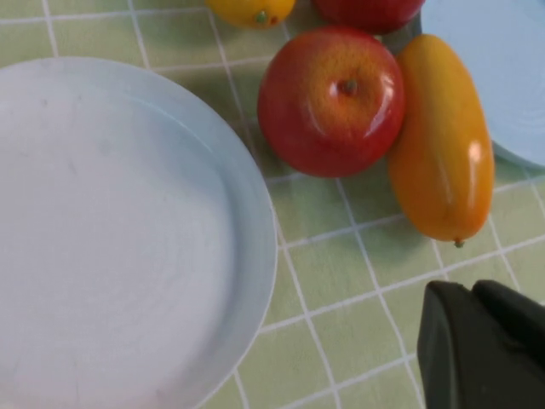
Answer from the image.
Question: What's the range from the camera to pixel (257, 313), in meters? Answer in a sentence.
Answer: The image puts pixel (257, 313) at a depth of 0.267 m.

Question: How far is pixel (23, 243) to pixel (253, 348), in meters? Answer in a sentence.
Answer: Pixel (23, 243) and pixel (253, 348) sit about 0.127 m from each other.

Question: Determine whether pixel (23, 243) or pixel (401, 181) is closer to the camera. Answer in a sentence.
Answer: Between pixel (23, 243) and pixel (401, 181), the lens is nearest to pixel (23, 243).

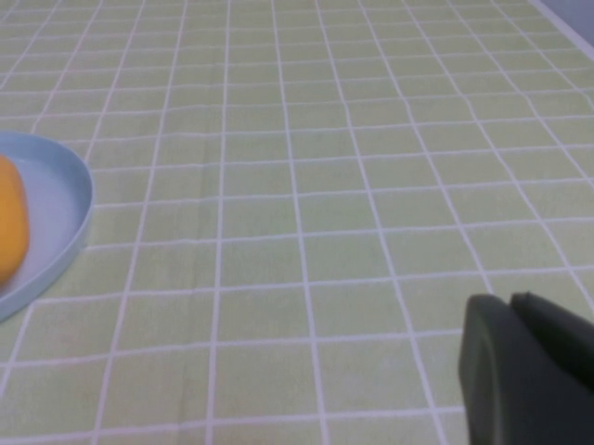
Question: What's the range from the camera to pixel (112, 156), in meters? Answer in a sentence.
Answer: The image puts pixel (112, 156) at a depth of 0.402 m.

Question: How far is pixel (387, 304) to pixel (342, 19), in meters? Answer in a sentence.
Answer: Pixel (387, 304) and pixel (342, 19) sit about 0.389 m from each other.

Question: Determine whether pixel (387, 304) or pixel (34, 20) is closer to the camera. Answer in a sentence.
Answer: Between pixel (387, 304) and pixel (34, 20), the lens is nearest to pixel (387, 304).

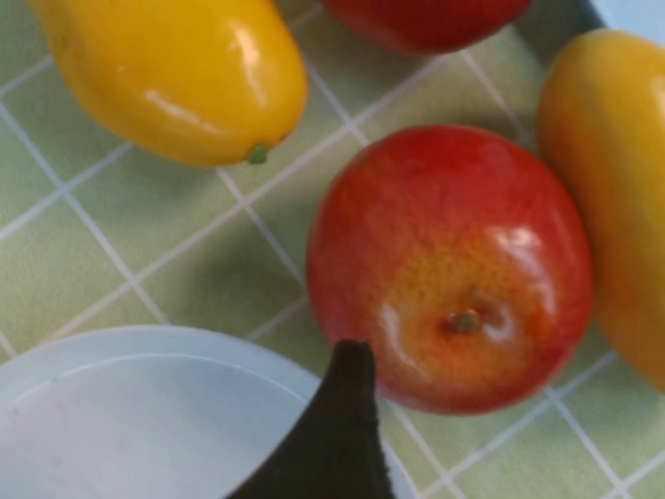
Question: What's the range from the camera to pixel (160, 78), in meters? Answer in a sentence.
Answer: The image puts pixel (160, 78) at a depth of 0.170 m.

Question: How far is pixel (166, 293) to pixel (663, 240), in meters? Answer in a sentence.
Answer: Pixel (166, 293) and pixel (663, 240) sit about 0.156 m from each other.

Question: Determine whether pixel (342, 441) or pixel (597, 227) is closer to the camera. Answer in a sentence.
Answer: Between pixel (342, 441) and pixel (597, 227), the lens is nearest to pixel (342, 441).

